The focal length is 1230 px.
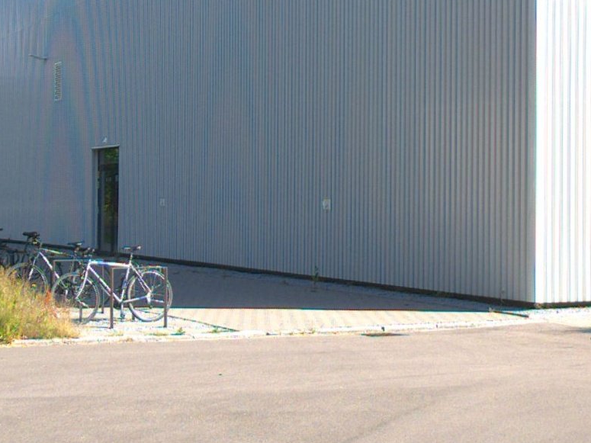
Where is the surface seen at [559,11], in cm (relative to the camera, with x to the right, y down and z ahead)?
(392, -298, 1842)

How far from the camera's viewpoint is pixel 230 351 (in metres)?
13.1

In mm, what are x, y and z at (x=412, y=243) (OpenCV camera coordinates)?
(1997, 359, 21246)

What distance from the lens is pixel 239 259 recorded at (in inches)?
1073

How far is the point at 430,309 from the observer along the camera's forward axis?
61.1 ft

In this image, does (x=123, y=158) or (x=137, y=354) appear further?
(x=123, y=158)

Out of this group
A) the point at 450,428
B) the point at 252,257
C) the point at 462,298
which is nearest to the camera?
the point at 450,428

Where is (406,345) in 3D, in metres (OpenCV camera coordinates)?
(1.25, 1.34, 14.11)

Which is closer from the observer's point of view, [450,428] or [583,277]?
[450,428]

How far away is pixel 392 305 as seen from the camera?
19327mm

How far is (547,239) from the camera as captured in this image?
18459mm

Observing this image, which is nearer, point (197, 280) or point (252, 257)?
point (197, 280)

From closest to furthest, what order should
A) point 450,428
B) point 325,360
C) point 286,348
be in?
1. point 450,428
2. point 325,360
3. point 286,348

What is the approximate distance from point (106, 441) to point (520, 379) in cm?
452

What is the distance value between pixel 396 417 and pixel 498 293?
1060cm

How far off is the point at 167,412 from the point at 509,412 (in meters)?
2.52

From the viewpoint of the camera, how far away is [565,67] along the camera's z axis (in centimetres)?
1860

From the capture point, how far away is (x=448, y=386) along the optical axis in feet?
33.8

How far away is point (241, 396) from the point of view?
31.3 feet

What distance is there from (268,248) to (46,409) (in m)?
17.3

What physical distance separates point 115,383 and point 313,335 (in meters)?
5.48

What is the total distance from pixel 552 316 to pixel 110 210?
839 inches

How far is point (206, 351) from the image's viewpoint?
13.0 metres
